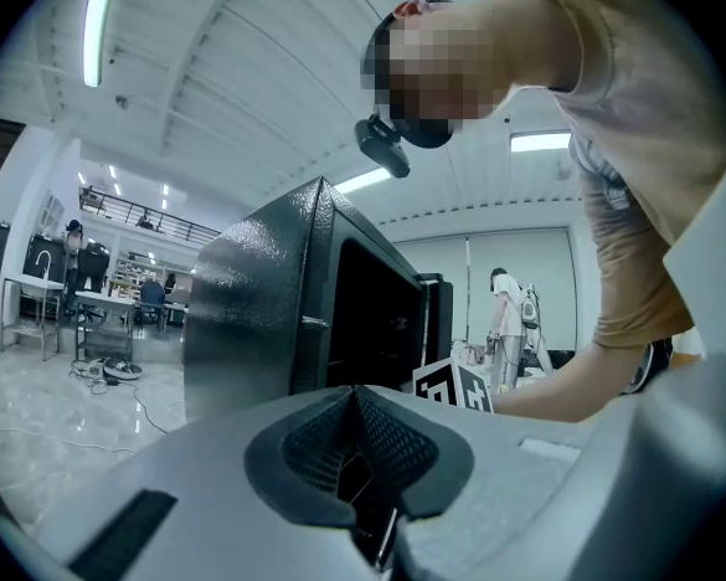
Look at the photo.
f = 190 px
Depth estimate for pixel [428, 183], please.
That's 2547 mm.

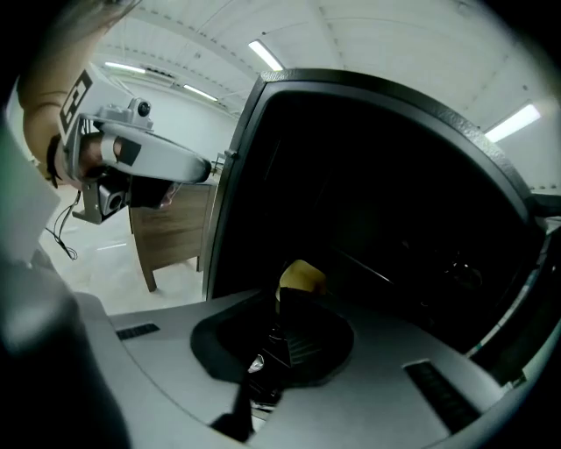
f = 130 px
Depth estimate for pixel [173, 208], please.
That's 619 mm.

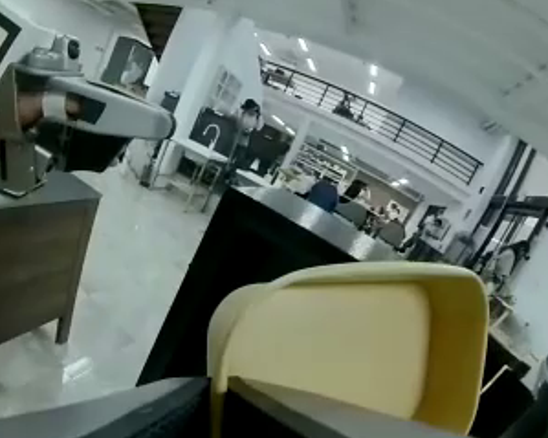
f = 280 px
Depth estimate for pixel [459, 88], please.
That's 3097 mm.

